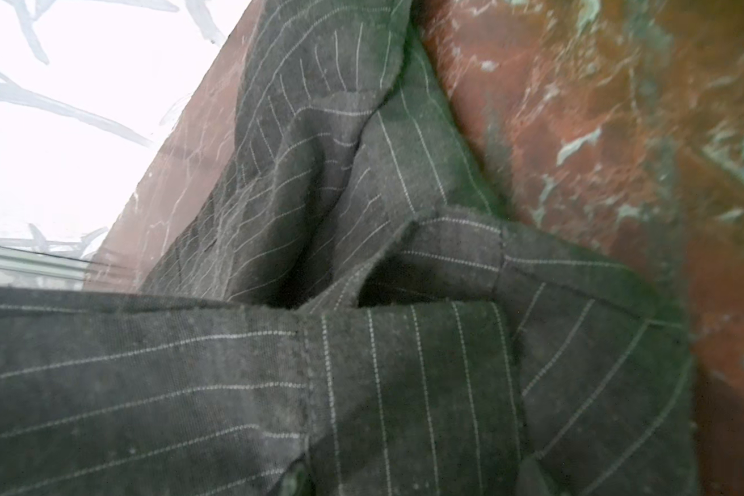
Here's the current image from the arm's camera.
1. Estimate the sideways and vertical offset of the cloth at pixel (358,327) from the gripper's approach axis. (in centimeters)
Left by 1.1 cm, up by 3.4 cm
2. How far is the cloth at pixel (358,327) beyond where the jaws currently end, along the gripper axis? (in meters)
0.011 m
